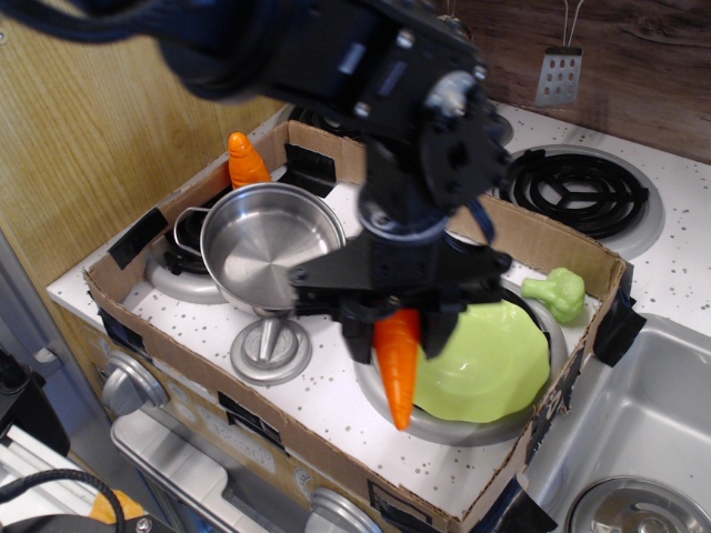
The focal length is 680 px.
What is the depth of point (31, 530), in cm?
27.2
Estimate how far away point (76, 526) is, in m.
0.271
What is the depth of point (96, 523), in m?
0.271
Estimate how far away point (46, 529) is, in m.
0.271
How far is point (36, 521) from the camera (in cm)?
27.4
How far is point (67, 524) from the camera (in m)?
0.272
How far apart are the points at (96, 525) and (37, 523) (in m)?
0.025
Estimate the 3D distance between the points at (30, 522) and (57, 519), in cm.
1.1
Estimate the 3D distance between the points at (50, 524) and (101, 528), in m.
0.022
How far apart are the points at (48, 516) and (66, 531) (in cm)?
1.1
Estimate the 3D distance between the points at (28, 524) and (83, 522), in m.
0.023
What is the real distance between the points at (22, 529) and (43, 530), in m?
0.009
